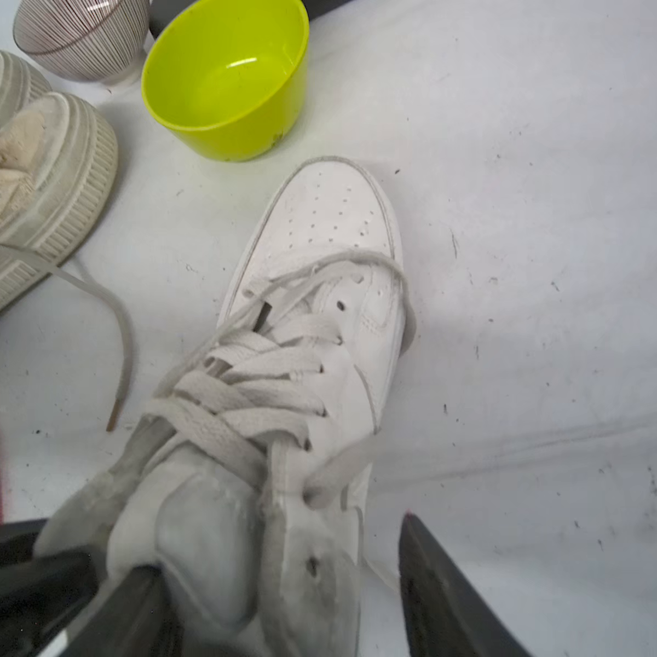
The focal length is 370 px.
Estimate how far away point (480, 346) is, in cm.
19.0
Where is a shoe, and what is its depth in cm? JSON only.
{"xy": [258, 427], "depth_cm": 10.2}
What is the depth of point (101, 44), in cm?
29.3
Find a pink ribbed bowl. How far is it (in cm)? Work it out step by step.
Pixel: (82, 37)
Edge pixels: (15, 40), (144, 40)
Apparent span = 144 − 15 = 129 px
Actual span ≈ 10.4 cm
Depth = focal length × actual span ÷ apparent span = 370 × 10.4 ÷ 129 = 29.8 cm
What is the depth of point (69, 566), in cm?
10.0
